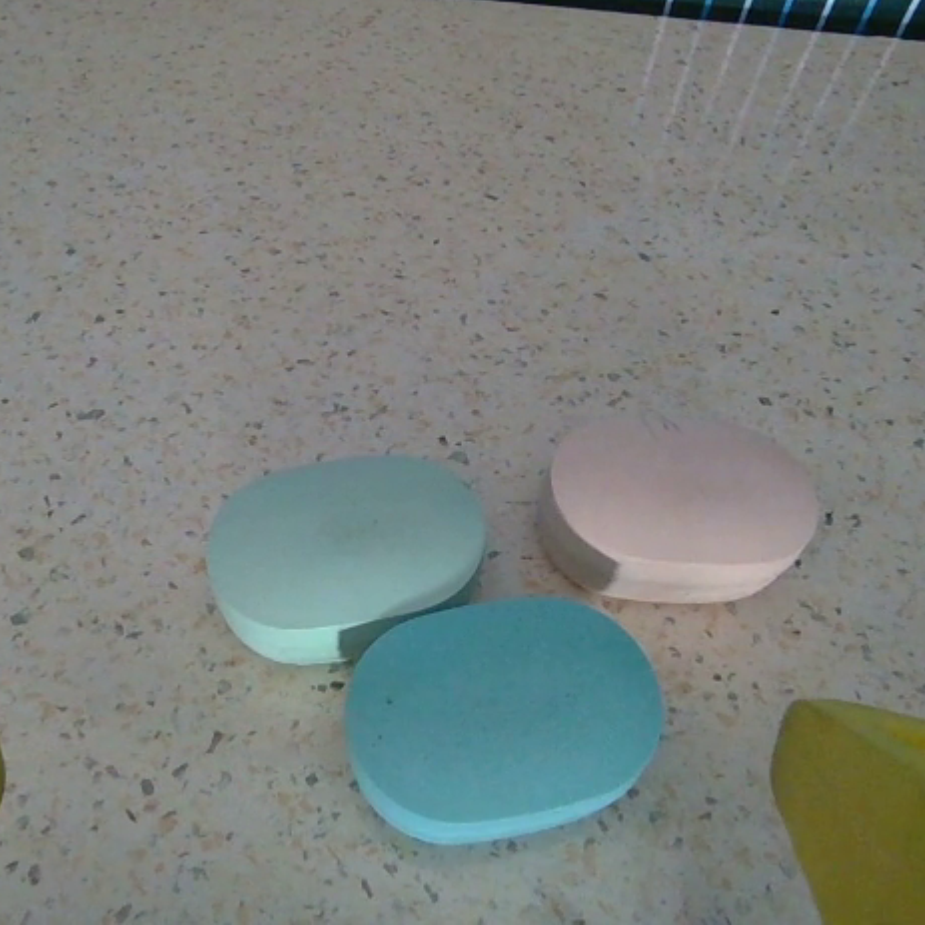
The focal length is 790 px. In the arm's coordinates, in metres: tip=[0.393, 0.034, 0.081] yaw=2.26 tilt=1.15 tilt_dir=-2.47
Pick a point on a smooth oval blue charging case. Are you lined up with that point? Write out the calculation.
Smooth oval blue charging case: pixel (504, 716)
Spot straight below the gripper: (372, 871)
Error right in the picture ≈ 0.023 m
Error up in the picture ≈ 0.020 m
Picture right, in the arm's axes = (cos(yaw), sin(yaw)) = (cos(2.26), sin(2.26)) = (-0.636, 0.772)
Picture up, in the arm's axes = (-sin(yaw), cos(yaw)) = (-0.772, -0.636)
Move = error right × picture right + error up × picture up = 0.023 × (-0.636, 0.772) + 0.020 × (-0.772, -0.636) = (-0.030, 0.005) m
New position = tip + move = (0.393, 0.034) + (-0.030, 0.005) = (0.363, 0.039) m
Distance to move = √((-0.030)² + 0.005²) = 0.030 m
Lined up (within 0.02 m)? 0.030 ≥ 0.02, so no
